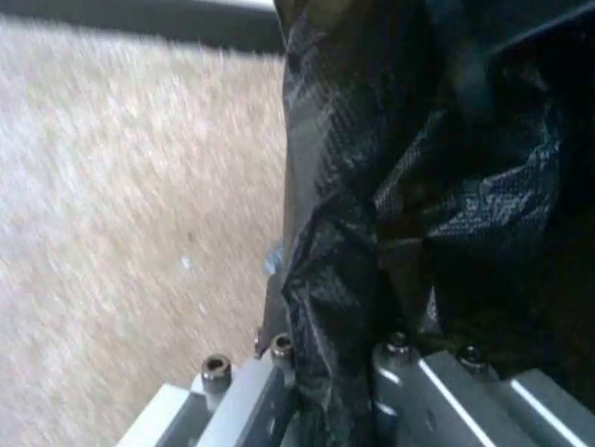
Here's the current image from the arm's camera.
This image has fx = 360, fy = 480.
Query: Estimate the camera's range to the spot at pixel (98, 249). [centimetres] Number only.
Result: 34.5
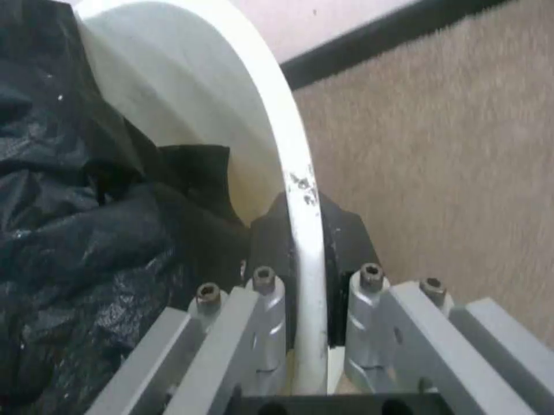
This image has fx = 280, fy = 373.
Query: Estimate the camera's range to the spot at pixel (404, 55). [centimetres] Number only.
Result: 45.3
